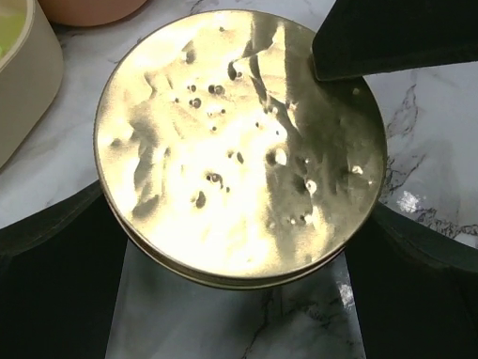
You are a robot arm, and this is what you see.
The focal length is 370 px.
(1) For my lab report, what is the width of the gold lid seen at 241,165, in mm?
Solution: 79 mm.
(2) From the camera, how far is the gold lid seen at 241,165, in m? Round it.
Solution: 0.10 m.
